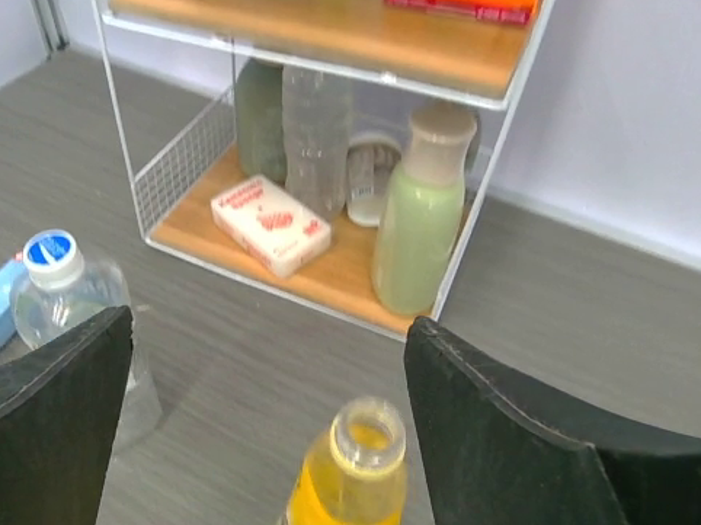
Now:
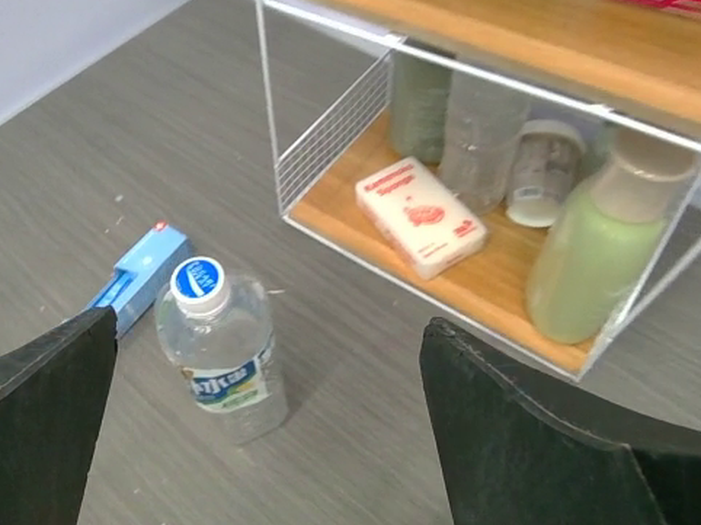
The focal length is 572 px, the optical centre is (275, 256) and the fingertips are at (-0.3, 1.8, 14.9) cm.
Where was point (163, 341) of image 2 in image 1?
[20, 325]
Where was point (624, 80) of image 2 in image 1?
[404, 55]
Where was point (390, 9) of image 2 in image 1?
[215, 18]
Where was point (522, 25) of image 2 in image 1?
[324, 24]
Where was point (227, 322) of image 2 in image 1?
[83, 293]
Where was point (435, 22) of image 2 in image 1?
[255, 25]
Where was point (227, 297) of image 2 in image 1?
[81, 268]
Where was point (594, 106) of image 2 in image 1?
[385, 76]
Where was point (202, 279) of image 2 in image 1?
[53, 249]
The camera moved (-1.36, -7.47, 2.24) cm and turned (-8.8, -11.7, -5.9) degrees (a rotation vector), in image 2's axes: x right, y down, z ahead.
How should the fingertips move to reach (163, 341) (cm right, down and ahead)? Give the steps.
Same point in image 1: (20, 325)
Lens distortion: small
Corrected for the turn = (20, 325) rotated by (8.8, 11.7, 5.9) degrees = (150, 216)
Shift in y = 216 - 341 = -125 px
Pixels from centre = 216 - 256 = -40 px
Depth = (focal length × move down - pixels from centre × move ahead) / shift = (572 × (-7.47) - (-40) × 2.24) / (-125) = (-4272.84 - (-89.6)) / (-125) = -4183.24 / (-125) = 33.5 cm
Right of the camera = (x - centre x) × depth / focal length = (163 - 275) × 33.5 / 572 = -6.6 cm
Down from the camera = (y - centre y) × depth / focal length = (341 - 256) × 33.5 / 572 = 5.0 cm
Offset = (right, down, depth) - fingertips = (-6.6, 5.0, 33.5) - (-0.3, 1.8, 14.9) = (-6.3, 3.2, 18.6) cm
Between the fingers? no
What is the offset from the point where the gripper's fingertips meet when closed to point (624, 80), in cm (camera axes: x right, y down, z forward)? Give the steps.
Same point in image 1: (404, 55)
Lens distortion: small
Corrected for the turn = (404, 55) rotated by (8.8, 11.7, 5.9) degrees = (578, -48)
Shift in y = -48 - 80 = -128 px
Pixels from centre = -48 - 256 = -304 px
Depth = (focal length × move down - pixels from centre × move ahead) / shift = (572 × (-7.47) - (-304) × 2.24) / (-128) = (-4272.84 - (-680.96)) / (-128) = -3591.88 / (-128) = 28.1 cm
Right of the camera ≈ 17.4 cm
Down from the camera ≈ -8.7 cm
Offset = (right, down, depth) - fingertips = (17.4, -8.7, 28.1) - (-0.3, 1.8, 14.9) = (17.7, -10.5, 13.2) cm
Between the fingers? no
